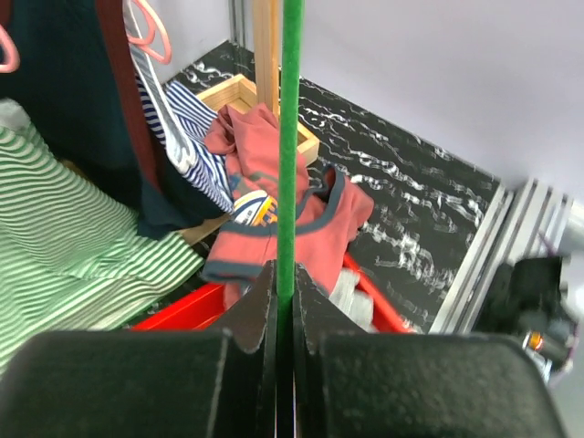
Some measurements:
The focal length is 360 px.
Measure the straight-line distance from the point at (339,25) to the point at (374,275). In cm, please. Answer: 49.9
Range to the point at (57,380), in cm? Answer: 3.1
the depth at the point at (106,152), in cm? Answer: 41.5
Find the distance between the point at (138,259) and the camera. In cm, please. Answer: 50.2
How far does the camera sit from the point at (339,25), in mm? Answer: 707
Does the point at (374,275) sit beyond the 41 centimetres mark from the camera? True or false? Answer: true
